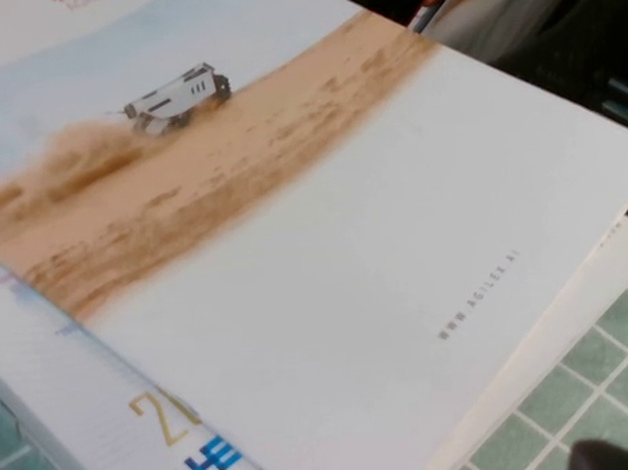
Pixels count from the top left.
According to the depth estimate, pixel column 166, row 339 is 10.4 inches from the camera.
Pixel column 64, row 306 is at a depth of 10.5 inches.
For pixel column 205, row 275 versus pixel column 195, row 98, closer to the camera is pixel column 205, row 275.
